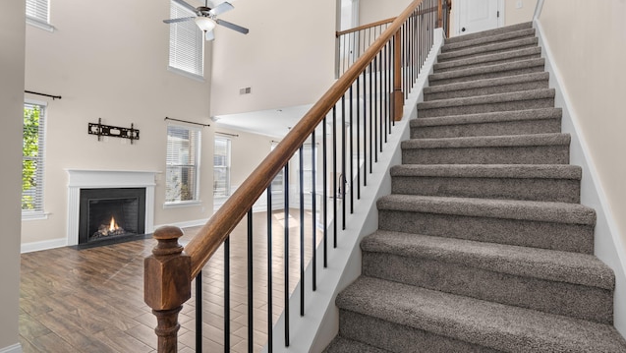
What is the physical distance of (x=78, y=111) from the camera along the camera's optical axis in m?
4.79

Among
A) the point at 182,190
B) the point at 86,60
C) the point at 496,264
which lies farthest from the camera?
the point at 182,190

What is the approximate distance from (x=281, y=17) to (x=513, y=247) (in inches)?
228

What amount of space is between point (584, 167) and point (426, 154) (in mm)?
809

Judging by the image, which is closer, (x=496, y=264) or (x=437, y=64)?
(x=496, y=264)

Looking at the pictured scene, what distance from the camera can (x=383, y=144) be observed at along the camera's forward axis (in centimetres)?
214

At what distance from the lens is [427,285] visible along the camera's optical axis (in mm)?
1389

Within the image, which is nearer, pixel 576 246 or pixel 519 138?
pixel 576 246

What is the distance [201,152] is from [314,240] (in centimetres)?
596

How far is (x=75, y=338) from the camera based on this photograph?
2.12 m

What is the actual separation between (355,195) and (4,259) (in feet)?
6.45

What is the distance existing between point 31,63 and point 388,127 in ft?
16.4

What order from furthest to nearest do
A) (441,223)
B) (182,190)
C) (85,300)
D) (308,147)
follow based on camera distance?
(308,147)
(182,190)
(85,300)
(441,223)

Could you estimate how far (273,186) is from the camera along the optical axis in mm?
9909

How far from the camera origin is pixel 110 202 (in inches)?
208

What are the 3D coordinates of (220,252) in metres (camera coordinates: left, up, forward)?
(1.32, -1.08, 4.43)

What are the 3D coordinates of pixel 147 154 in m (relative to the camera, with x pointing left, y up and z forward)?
(3.06, 0.40, 5.76)

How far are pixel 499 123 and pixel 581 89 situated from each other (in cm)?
46

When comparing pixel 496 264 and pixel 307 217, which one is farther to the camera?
pixel 307 217

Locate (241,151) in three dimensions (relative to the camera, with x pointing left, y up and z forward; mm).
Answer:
(1945, 665, 8424)

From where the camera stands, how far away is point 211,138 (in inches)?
274

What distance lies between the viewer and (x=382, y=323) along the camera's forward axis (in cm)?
124

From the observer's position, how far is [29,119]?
4302mm
